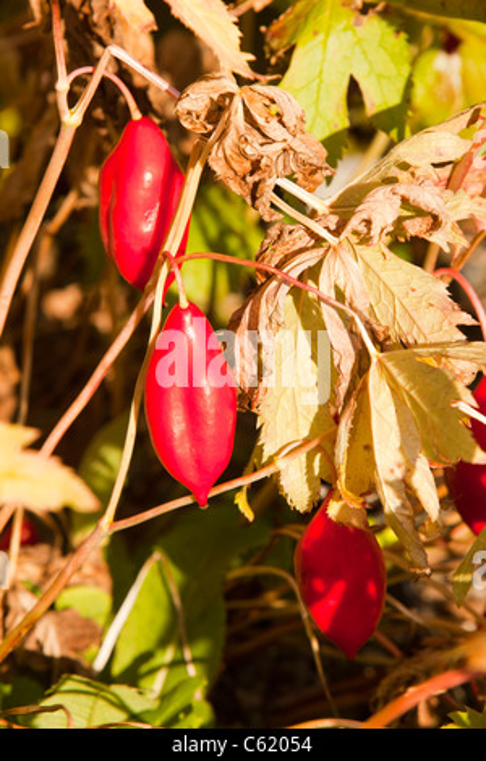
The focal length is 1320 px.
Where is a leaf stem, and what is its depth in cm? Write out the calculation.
Pixel: (295, 284)
Edges: (180, 256), (378, 352)
Size in pixels = sqrt((378 - 180)^2 + (352 - 256)^2) = 220 px
Real size ≈ 5.3 cm
Distance from the camera = focal length * real size / size in pixels = 1320 * 5.3 / 220 = 31.8 cm
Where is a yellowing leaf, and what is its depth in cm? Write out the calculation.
Pixel: (298, 402)
Edges: (298, 510), (300, 292)
Size in pixels = sqrt((300 - 298)^2 + (510 - 292)^2) = 218 px
Real size ≈ 5.9 cm
Distance from the camera = focal length * real size / size in pixels = 1320 * 5.9 / 218 = 35.7 cm
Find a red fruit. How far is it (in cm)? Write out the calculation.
Pixel: (190, 400)
Edges: (179, 305), (200, 504)
Size in pixels = sqrt((200 - 179)^2 + (504 - 305)^2) = 200 px
Real size ≈ 4.7 cm
Distance from the camera = focal length * real size / size in pixels = 1320 * 4.7 / 200 = 31.0 cm
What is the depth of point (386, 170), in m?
0.345
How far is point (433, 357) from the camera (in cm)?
33.1
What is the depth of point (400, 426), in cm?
32.7
